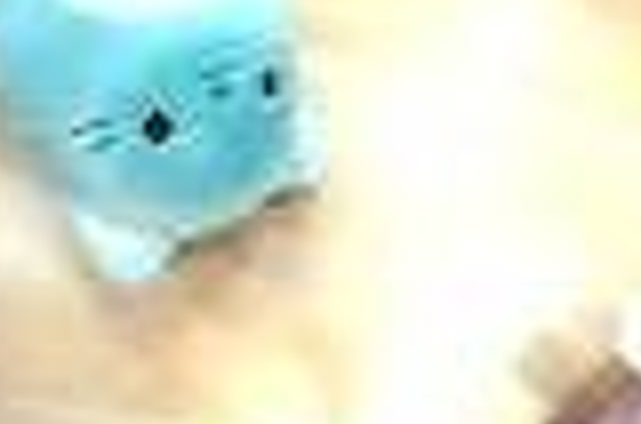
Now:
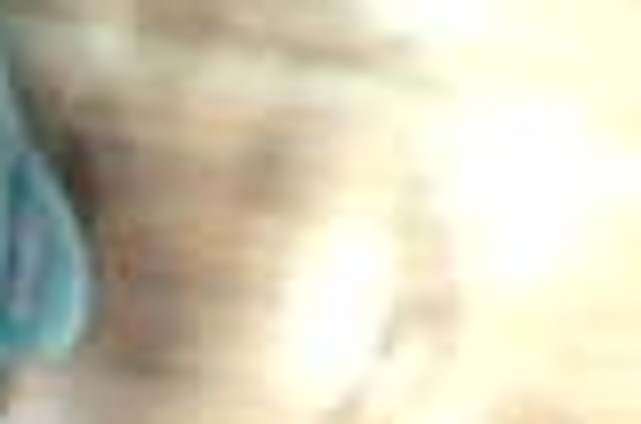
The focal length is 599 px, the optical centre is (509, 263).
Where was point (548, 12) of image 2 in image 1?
[545, 50]
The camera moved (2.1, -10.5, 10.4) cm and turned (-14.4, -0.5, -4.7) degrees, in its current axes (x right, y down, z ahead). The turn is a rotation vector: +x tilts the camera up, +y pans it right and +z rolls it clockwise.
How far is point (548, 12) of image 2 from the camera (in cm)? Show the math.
Same point in image 1: (545, 50)
Lens distortion: too large to triangulate
Depth by eye ≈ 14.2 cm
